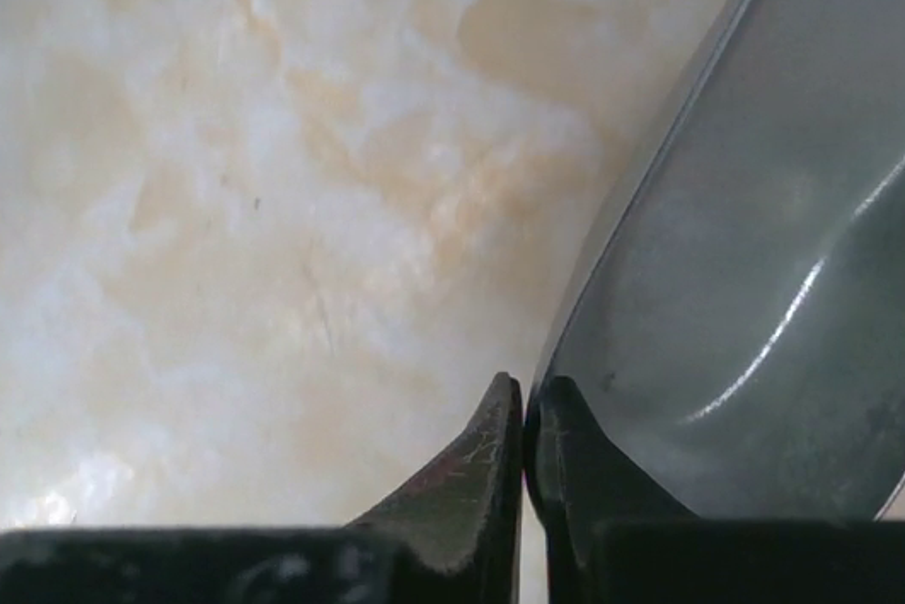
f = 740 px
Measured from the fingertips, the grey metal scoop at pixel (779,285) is 2.6 in away.
